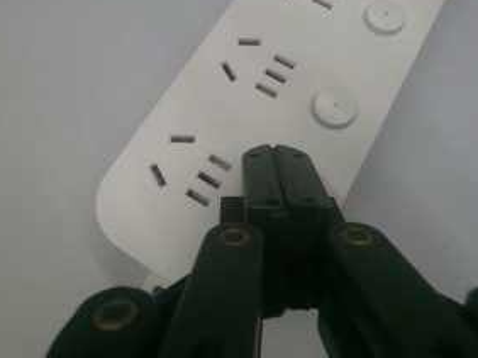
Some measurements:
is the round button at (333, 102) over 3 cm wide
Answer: No
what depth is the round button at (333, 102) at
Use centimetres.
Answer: ~12.0 cm
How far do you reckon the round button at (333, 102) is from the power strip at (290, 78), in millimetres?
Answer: ~16 mm
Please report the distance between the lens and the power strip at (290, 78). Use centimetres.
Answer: ~12.4 cm
